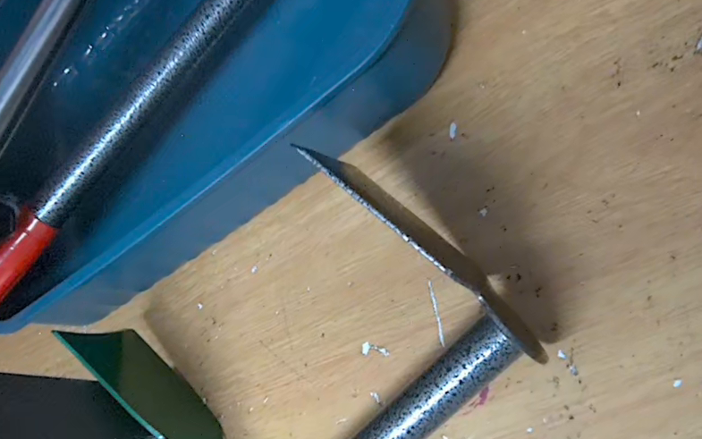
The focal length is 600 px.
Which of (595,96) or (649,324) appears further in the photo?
(595,96)

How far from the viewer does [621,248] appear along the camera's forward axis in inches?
9.98

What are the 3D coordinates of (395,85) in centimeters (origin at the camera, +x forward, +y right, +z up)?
(29.7, 2.1, 5.8)

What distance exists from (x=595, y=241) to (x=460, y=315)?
0.215ft

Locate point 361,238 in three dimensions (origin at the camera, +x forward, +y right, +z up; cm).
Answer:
(32.4, 0.6, -1.1)

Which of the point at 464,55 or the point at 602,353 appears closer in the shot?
the point at 602,353

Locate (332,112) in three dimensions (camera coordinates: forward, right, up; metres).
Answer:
(0.287, -0.009, 0.045)

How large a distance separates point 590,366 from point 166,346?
0.258 meters

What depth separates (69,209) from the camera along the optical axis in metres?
0.365

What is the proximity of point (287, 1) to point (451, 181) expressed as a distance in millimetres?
169

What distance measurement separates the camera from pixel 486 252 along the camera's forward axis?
0.284 metres

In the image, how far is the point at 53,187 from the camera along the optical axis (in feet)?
1.179

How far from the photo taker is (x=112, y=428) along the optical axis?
1.024 feet

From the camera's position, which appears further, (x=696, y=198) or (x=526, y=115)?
(x=526, y=115)

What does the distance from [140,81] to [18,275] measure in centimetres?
13.4

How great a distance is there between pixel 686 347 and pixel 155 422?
25.2 centimetres

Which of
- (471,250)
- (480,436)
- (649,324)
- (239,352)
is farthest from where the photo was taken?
(239,352)

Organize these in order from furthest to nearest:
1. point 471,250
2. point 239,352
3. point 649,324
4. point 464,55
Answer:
point 239,352 > point 464,55 > point 471,250 > point 649,324

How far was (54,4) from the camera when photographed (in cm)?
33.2

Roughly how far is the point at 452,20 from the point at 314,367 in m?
0.185

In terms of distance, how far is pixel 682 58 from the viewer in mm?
262

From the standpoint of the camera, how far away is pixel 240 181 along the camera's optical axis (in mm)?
310

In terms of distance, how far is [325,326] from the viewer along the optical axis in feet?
1.054
